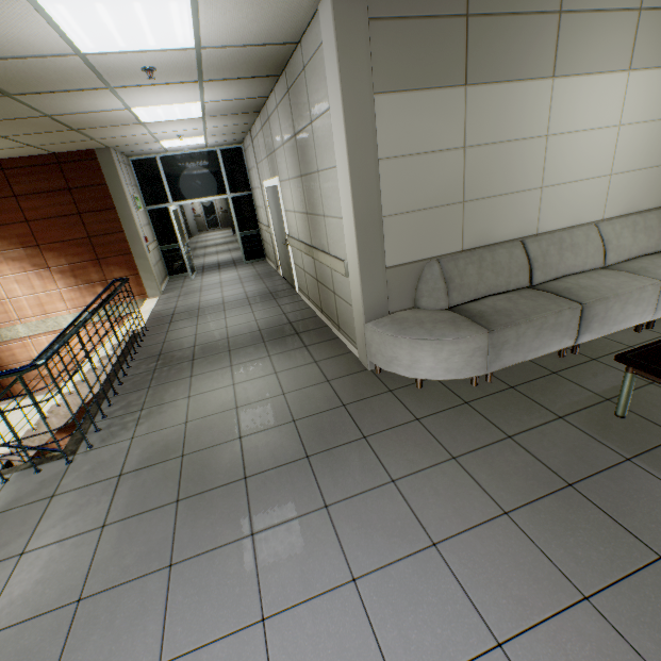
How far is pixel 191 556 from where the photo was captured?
6.85 ft

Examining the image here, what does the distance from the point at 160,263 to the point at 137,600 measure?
9.14m

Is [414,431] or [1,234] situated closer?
[414,431]

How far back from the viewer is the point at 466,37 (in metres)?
2.98

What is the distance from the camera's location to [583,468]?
90.5 inches

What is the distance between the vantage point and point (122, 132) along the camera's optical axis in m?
6.06

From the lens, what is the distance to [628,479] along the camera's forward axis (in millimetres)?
2185

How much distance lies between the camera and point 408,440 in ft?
9.05

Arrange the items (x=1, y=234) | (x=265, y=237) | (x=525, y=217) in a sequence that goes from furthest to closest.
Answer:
(x=265, y=237) → (x=1, y=234) → (x=525, y=217)

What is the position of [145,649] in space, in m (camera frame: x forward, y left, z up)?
(1.67, 0.92, -1.59)

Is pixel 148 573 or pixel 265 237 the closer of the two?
pixel 148 573

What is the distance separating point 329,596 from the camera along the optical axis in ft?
5.86

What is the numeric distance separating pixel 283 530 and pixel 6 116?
5876 millimetres

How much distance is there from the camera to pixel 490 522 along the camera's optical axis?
204 centimetres

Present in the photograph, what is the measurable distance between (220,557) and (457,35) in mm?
4381

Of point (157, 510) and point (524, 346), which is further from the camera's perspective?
point (524, 346)

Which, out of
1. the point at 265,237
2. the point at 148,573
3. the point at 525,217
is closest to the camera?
the point at 148,573

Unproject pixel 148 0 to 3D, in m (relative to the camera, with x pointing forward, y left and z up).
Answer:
(2.35, 1.26, 2.28)

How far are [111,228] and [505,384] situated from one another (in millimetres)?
8451

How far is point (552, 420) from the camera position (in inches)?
108

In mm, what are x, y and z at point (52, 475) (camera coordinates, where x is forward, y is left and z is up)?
(2927, 2417, -1259)

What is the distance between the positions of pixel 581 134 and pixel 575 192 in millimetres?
578

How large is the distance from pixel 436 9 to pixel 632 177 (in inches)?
123
